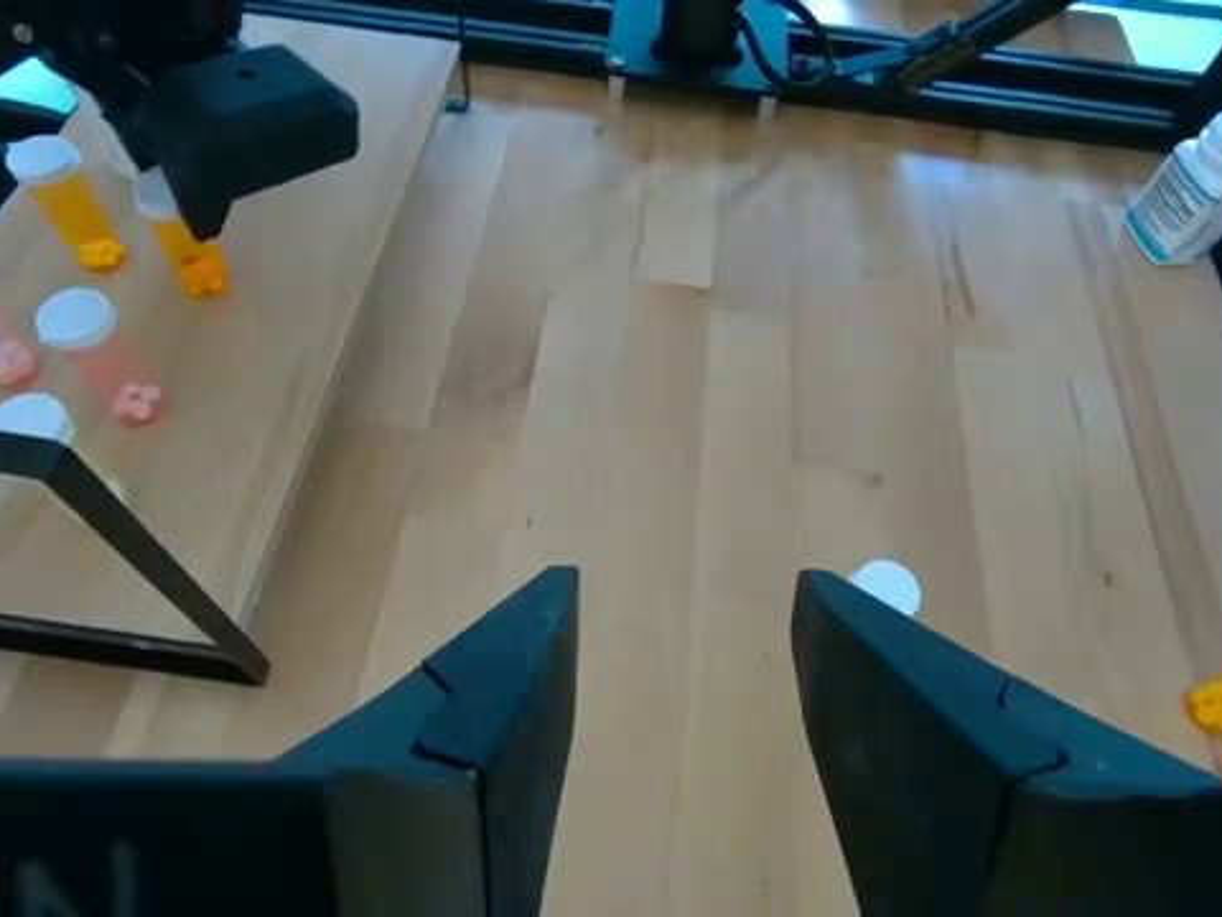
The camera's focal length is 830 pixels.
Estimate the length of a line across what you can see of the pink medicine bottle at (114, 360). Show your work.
Actual size ≈ 6.7 cm
Opposite edges: (52, 297), (163, 409)
Size in pixels = √((163 - 52)² + (409 - 297)²) = 158 px
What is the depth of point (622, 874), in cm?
32.4
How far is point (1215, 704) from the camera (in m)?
0.36
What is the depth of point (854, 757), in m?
0.09
